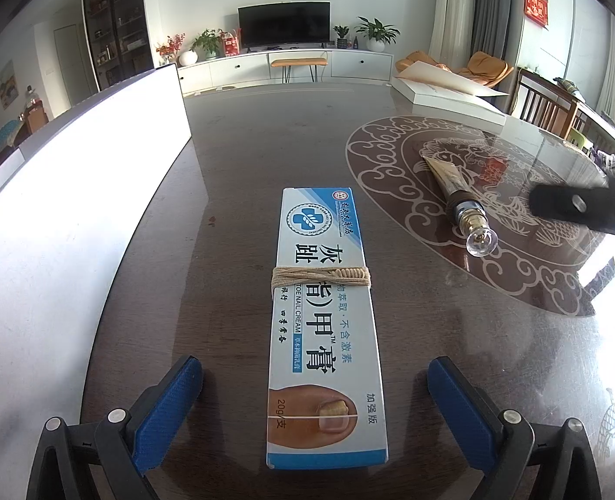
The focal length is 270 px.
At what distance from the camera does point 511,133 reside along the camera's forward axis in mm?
362

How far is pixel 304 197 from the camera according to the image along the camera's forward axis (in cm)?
15.1

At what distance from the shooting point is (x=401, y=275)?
14.5cm

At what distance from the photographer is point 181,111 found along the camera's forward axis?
0.25 m

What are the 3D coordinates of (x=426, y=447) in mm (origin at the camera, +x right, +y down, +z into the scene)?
(51, 82, 82)

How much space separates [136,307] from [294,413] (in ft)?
0.37

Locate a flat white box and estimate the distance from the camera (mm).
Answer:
(451, 96), 376 mm

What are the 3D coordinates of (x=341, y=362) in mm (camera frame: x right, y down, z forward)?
(12, 40, 90)

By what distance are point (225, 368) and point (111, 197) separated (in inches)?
5.37

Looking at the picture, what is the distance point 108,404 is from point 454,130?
1.484 ft

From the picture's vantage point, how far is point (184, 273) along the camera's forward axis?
0.489ft

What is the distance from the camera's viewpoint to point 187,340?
12.0 cm

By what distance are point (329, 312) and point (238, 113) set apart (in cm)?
34.0

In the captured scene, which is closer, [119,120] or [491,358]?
[491,358]

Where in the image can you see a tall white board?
(80, 206)

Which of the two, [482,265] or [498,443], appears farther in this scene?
[482,265]

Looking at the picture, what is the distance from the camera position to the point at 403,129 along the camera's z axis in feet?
0.96

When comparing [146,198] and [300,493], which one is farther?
[146,198]

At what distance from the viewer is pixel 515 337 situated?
0.11m
